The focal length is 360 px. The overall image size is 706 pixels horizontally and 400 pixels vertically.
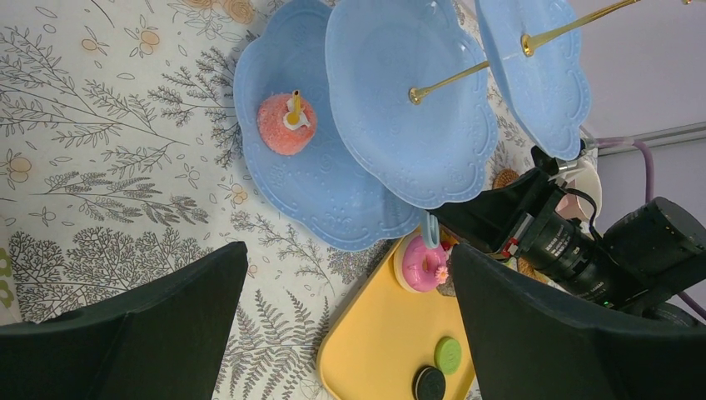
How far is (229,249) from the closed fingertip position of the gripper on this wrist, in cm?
4.7

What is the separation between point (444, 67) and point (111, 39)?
0.897ft

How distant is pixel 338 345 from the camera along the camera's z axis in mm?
357

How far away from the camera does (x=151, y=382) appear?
0.080m

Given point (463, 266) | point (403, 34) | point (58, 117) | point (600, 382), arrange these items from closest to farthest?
point (600, 382), point (463, 266), point (58, 117), point (403, 34)

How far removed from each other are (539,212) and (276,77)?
279mm

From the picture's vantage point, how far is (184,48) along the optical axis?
29.8 centimetres

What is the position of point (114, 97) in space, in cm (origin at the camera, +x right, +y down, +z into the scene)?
(-18.0, -7.9, 26.5)

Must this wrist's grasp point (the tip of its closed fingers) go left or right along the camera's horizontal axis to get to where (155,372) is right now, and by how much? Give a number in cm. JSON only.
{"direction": "left", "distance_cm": 4.4}

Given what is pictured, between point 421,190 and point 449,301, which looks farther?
point 449,301

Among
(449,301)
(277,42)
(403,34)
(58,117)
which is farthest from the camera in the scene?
(449,301)

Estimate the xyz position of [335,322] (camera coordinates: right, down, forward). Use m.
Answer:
(-0.020, 0.121, 0.363)

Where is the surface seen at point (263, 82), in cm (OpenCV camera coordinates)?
(-8.3, -11.1, 32.5)

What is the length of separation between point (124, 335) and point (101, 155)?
0.240m

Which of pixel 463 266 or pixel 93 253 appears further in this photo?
pixel 93 253

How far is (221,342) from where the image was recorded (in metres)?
0.124

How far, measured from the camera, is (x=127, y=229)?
0.262 metres

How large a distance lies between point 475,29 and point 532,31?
1.212 ft

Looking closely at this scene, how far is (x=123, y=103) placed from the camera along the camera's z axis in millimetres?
268

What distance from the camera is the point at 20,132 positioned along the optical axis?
232 millimetres

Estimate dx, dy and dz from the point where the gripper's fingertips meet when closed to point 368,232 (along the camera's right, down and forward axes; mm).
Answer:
(16, 12, 227)

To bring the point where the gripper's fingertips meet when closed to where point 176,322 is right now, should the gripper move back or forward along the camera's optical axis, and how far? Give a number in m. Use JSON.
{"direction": "back", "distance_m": 0.058}

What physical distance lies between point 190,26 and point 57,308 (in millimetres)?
238

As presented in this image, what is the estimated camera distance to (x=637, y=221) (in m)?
0.313

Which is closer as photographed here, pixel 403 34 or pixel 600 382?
pixel 600 382

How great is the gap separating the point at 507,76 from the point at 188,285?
0.597 feet

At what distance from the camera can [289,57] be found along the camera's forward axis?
344mm
